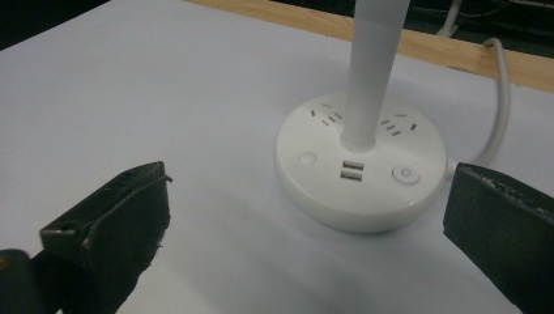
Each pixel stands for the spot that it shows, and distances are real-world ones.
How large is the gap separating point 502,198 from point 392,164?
0.117 meters

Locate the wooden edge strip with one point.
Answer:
(459, 49)

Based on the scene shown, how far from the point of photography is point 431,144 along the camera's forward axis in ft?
0.632

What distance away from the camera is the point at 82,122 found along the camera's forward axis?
0.938 ft

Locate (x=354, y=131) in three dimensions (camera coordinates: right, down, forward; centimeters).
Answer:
(5.0, -1.6, 18.2)

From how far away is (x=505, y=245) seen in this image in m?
0.069

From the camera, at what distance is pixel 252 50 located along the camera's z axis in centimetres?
34.6

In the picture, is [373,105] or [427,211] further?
[427,211]

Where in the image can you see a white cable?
[503,98]

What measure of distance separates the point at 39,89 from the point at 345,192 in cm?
36.9

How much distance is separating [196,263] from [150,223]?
0.398ft

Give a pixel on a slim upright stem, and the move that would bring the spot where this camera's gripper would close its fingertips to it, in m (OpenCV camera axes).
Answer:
[371,67], offset (0.040, -0.053, 0.034)

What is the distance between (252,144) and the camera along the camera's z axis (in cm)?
24.7

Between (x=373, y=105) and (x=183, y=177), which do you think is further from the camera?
(x=183, y=177)

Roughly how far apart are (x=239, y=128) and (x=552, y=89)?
0.319m

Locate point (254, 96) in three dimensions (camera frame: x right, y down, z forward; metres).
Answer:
(-0.023, -0.061, 0.289)

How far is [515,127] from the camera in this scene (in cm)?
23.5

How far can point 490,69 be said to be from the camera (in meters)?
0.316

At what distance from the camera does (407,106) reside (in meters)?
0.219

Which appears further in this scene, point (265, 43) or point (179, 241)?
point (265, 43)
